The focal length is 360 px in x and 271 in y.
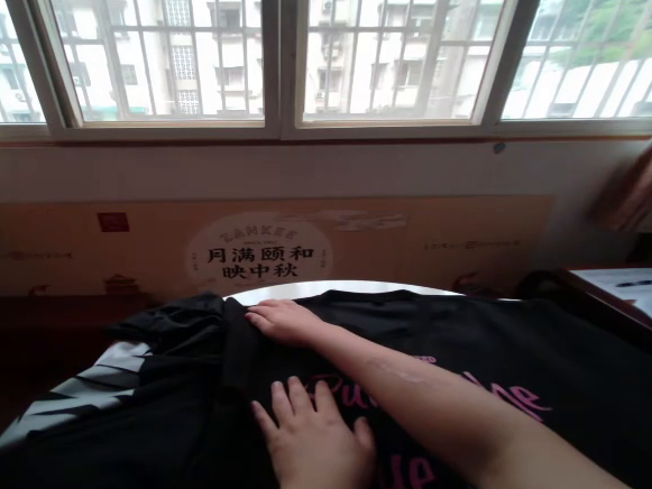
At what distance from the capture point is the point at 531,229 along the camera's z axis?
64.16 inches

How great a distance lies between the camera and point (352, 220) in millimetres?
1417

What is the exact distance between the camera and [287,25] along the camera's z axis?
3.423 feet

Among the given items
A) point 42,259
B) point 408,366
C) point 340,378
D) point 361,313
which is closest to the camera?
point 408,366

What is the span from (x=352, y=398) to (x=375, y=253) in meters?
1.101

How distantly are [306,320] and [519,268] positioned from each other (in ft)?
4.863

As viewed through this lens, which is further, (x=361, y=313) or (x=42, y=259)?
(x=42, y=259)

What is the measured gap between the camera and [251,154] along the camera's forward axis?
122.0cm

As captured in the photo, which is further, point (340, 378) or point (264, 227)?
point (264, 227)

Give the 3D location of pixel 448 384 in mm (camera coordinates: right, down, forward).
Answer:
(106, 166, 344)

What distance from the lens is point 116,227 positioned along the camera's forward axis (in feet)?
4.088

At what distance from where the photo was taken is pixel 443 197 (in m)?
1.459

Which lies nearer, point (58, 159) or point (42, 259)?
point (58, 159)

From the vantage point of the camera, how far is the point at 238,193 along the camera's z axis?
4.120 ft

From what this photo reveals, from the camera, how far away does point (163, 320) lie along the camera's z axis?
0.462 metres

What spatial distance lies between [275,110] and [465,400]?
1.173 metres

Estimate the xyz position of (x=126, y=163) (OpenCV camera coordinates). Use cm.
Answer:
(-69.5, -37.6, 115.1)

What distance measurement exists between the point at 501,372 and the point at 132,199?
122.4 cm

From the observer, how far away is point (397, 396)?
14.22 inches

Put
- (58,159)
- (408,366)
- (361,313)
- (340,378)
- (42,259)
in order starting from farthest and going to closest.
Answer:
(42,259)
(58,159)
(361,313)
(340,378)
(408,366)

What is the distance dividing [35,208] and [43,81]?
553 mm

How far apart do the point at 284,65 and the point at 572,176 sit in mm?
1185

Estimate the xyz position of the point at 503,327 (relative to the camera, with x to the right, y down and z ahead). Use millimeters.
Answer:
(260, 165, 589)
